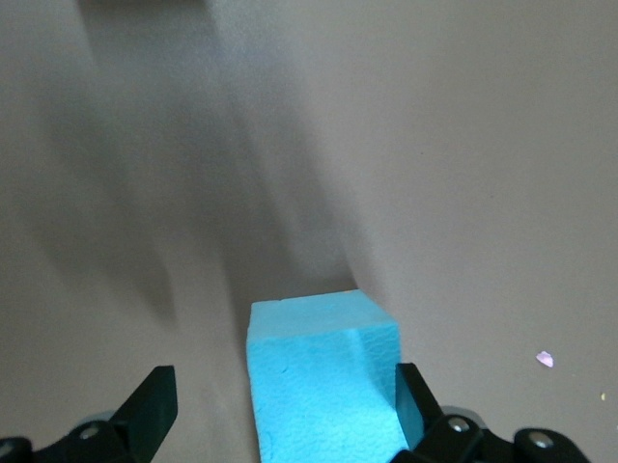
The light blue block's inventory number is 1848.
Can you tell how far the point at (546, 206) is from the camera in mm? Leave out the unit.
=> 210
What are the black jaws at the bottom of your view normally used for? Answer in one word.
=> gripping
Is it the point at (553, 410) or the blue cube at (323, 381) that's closer to the camera?
=> blue cube at (323, 381)
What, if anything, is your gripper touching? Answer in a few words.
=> a light blue block
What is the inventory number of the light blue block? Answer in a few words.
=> 1848
Quick sanity check: the point at (599, 202) more than 350 mm out from the camera?
=> No.
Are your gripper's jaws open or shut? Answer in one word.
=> open
